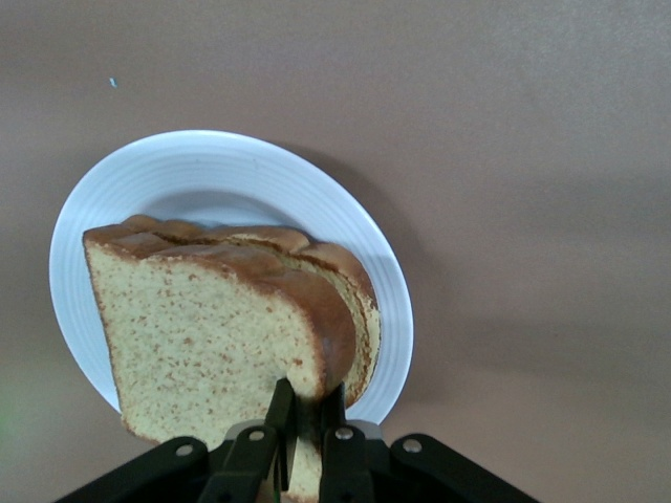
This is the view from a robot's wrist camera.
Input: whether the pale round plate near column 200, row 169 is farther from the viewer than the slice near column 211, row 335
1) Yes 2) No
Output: 1)
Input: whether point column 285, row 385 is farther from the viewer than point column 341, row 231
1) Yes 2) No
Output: 2)
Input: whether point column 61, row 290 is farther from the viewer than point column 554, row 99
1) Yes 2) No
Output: 1)
